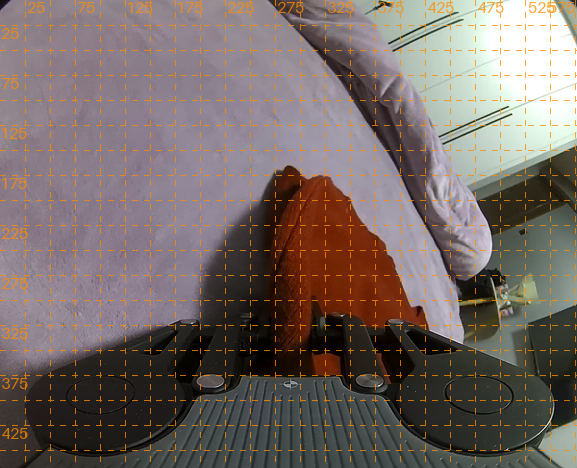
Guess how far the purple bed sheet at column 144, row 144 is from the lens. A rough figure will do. 0.14 m
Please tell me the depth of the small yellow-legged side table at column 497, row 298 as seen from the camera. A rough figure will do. 1.63 m
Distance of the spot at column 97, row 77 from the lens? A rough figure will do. 0.12 m
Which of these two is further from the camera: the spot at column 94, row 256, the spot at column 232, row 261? The spot at column 232, row 261
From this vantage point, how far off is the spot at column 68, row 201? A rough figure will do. 0.09 m
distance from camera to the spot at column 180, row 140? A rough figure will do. 0.16 m
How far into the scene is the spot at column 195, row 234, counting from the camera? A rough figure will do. 0.15 m
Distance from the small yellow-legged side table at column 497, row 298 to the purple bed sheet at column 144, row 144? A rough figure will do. 2.36 m
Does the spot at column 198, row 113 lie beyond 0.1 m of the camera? Yes
